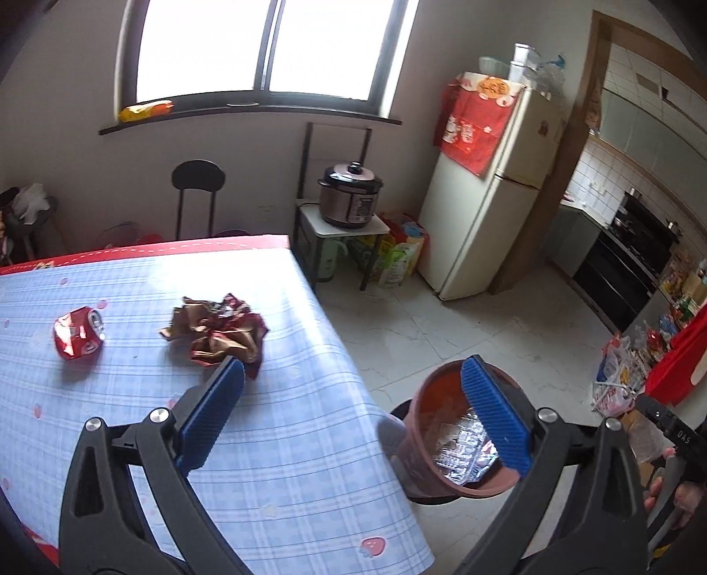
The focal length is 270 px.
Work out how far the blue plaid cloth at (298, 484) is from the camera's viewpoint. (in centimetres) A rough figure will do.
About 24 centimetres.

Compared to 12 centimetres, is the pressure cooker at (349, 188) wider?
Yes.

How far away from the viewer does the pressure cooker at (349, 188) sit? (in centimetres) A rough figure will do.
About 111 centimetres.

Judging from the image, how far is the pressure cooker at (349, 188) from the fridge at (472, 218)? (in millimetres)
About 684 millimetres.

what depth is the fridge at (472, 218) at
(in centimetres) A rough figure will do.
About 132 centimetres.

